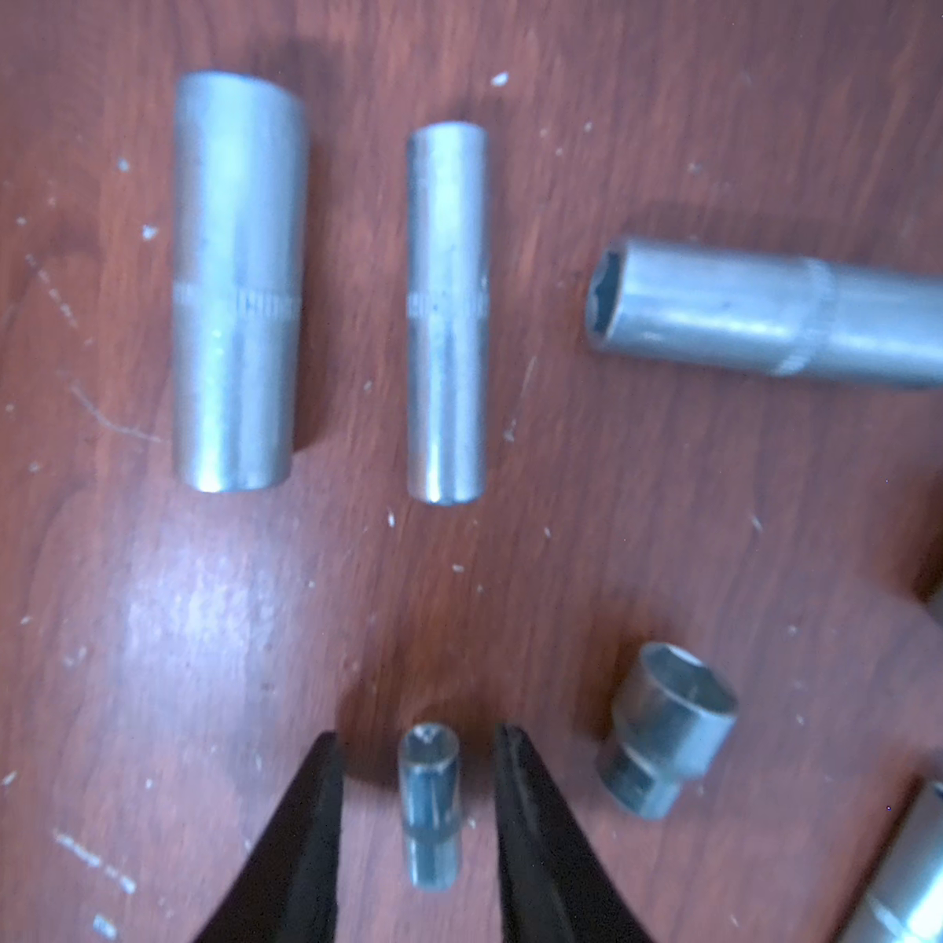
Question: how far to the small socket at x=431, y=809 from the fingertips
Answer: Around 0.6 centimetres to the small socket at x=431, y=809.

